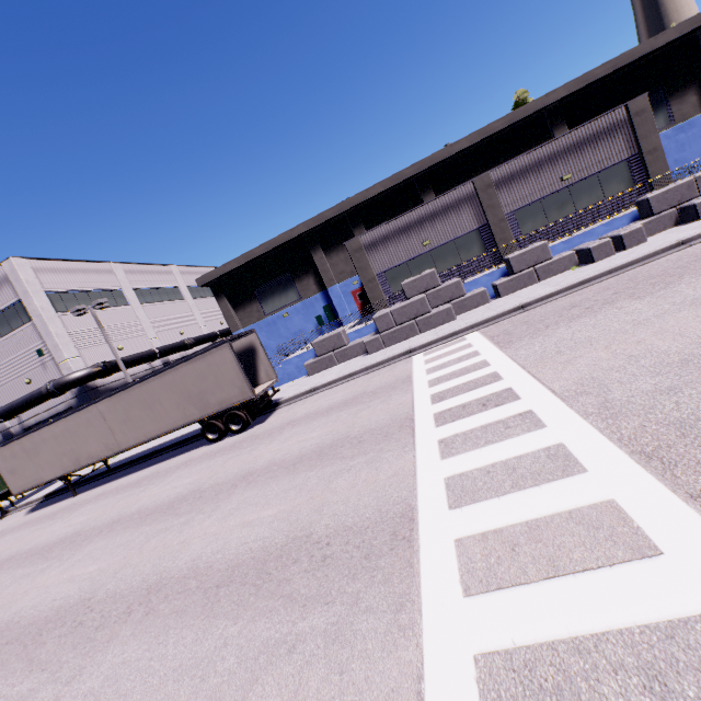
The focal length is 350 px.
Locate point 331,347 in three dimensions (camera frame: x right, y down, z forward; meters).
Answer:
(-1.12, -0.16, 20.39)

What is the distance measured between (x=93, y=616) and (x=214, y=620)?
3.28m

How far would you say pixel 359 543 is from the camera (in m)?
5.11

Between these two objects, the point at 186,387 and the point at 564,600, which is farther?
the point at 186,387

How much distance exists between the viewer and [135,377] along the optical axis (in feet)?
95.0

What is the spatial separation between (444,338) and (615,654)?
13.3 meters

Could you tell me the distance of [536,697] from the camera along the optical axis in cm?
262

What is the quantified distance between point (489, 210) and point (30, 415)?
34582 millimetres

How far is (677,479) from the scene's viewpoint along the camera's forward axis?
3.87m

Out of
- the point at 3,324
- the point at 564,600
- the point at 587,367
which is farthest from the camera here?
the point at 3,324

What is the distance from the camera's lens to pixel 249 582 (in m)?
5.36

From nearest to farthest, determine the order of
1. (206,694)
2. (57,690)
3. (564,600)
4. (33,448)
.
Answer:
(564,600) → (206,694) → (57,690) → (33,448)

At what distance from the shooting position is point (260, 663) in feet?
12.9

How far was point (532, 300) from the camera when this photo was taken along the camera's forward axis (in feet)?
47.8

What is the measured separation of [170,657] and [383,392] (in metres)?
8.58

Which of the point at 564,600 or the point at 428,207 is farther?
the point at 428,207

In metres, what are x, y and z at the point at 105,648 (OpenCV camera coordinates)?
(-3.71, 4.53, 5.32)

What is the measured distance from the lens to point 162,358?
3228cm

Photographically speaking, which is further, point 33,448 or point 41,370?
point 41,370

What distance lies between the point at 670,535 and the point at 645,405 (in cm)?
261

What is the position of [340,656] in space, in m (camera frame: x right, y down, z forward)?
(-0.11, 3.13, 3.59)

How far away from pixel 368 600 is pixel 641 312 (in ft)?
31.1

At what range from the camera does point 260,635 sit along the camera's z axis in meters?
4.29
